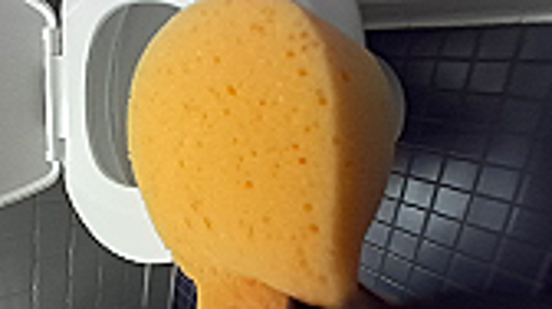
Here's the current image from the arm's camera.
i need the depth for point (405, 162)
In millimetres, please. Format: JSON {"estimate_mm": 528}
i need the depth for point (392, 254)
In millimetres, please. Format: JSON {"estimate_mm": 547}
i need the depth for point (18, 290)
In millimetres, please. Format: JSON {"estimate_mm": 733}
